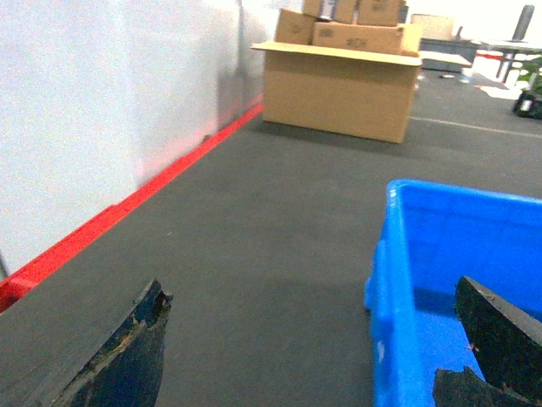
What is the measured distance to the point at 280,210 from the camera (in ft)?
2.278

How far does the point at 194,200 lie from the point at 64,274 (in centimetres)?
27.4

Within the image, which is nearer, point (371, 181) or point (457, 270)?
point (457, 270)

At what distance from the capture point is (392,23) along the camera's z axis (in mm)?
1117

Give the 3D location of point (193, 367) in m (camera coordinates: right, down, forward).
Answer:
(-0.086, 0.182, 0.385)

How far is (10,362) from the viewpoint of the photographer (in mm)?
388

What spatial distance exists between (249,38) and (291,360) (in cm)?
109.8

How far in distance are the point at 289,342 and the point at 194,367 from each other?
112mm

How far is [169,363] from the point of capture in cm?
38.7

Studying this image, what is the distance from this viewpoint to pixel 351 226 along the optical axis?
2.146 ft

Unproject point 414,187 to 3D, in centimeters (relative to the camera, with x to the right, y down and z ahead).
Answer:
(17.1, -1.9, 41.2)

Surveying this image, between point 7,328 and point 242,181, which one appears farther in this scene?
point 242,181

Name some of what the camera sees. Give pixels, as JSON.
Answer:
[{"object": "white wall", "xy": [89, 110]}]

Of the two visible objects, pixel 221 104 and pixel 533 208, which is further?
pixel 221 104

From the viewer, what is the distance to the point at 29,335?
0.420 m

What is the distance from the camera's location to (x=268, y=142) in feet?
3.384

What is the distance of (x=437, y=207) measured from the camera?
0.421m

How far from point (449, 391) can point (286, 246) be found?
50.6cm
